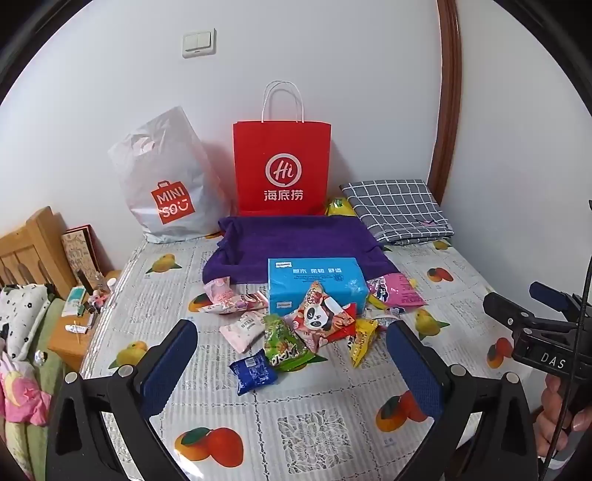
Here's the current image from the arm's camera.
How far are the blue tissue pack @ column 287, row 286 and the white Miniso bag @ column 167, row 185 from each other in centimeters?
I'd say 35.0 cm.
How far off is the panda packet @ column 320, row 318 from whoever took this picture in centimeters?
Roughly 29.3 cm from the viewpoint.
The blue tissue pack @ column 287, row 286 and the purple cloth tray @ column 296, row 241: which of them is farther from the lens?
My answer is the purple cloth tray.
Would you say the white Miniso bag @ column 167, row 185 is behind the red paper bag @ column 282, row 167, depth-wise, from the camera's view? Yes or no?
No.
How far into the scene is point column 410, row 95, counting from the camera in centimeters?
That's 51.9 cm.
